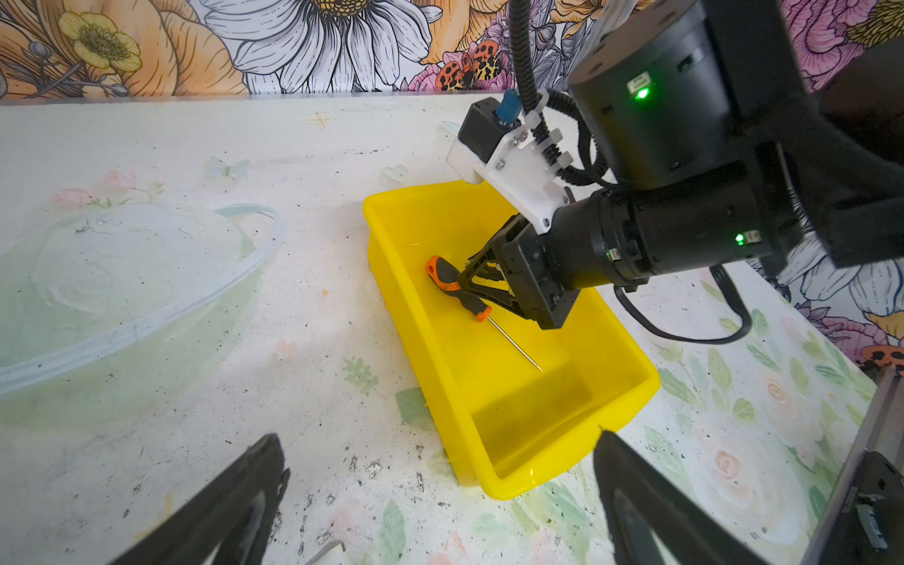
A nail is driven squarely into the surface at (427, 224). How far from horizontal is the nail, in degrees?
4
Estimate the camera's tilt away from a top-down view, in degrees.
38
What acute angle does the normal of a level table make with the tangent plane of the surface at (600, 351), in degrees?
0
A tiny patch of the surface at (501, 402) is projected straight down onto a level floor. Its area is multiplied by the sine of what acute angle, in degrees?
90
